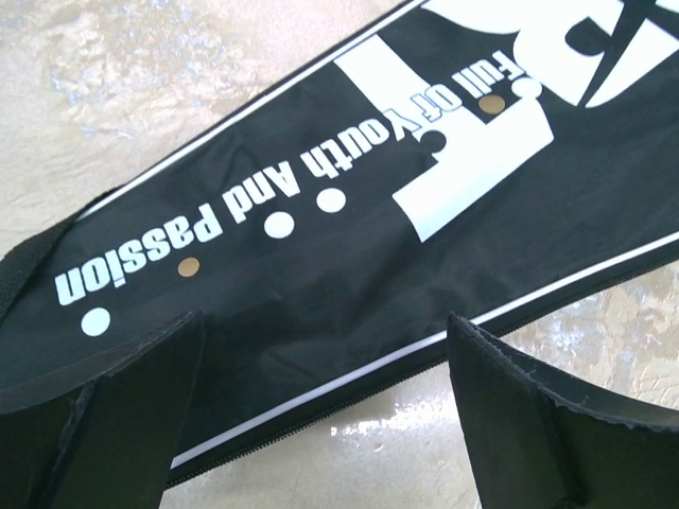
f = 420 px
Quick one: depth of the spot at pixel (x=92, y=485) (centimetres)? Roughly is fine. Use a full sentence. From the viewpoint of this photo, the spot at pixel (x=92, y=485) is 8 centimetres away.
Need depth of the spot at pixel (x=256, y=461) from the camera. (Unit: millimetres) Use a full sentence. From the lens, the spot at pixel (x=256, y=461) is about 188 millimetres away.
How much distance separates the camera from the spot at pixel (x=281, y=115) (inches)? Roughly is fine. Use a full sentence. Along the camera's viewing axis, the spot at pixel (x=281, y=115) is 7 inches out.
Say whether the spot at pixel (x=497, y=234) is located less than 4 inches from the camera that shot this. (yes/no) No
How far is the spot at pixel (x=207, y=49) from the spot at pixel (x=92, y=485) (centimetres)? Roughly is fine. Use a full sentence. A string stretched from the spot at pixel (x=207, y=49) to the spot at pixel (x=92, y=485) would measure 20 centimetres.
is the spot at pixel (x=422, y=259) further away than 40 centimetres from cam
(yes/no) No
